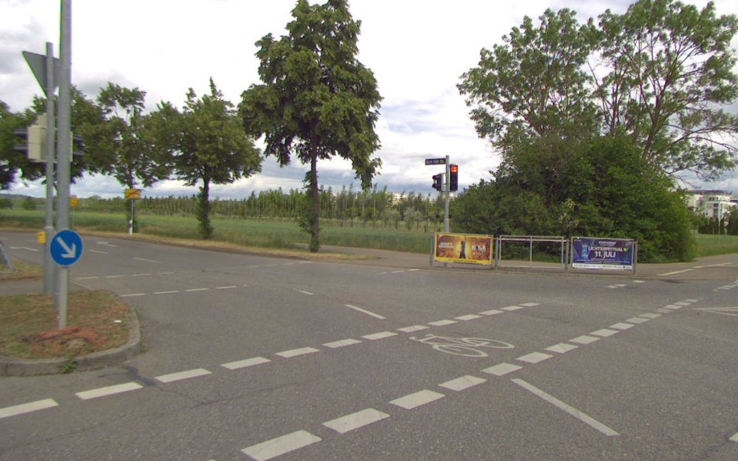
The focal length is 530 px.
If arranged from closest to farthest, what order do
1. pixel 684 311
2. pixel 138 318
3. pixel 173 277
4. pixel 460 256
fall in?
1. pixel 138 318
2. pixel 684 311
3. pixel 173 277
4. pixel 460 256

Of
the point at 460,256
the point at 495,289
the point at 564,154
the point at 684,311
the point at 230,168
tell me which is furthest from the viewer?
the point at 230,168

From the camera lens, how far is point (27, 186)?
51.1m

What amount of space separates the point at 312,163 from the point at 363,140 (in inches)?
128

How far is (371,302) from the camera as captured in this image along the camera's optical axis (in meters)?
9.92

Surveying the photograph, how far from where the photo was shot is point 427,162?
17.9 meters

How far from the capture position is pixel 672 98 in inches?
1057

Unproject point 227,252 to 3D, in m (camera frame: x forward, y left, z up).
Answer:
(23.16, 6.11, -0.91)

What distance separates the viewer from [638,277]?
15.0m

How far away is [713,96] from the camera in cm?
2819

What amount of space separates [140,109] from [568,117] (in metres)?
28.8

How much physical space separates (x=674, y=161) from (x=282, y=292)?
27.1 meters

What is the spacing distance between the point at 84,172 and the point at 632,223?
3965cm

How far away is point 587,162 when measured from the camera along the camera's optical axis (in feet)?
72.7

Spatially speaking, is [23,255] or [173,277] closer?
[173,277]

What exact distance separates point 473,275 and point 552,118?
16.8m

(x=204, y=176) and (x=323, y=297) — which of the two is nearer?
(x=323, y=297)

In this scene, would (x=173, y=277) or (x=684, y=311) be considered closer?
(x=684, y=311)

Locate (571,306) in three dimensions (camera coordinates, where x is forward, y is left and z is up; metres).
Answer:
(9.79, -3.73, -1.34)

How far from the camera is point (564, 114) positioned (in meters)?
26.0

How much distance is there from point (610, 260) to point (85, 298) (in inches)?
541

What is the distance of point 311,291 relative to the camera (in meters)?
11.5

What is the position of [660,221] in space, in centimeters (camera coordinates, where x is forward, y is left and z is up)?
(2393, -1318, 38)
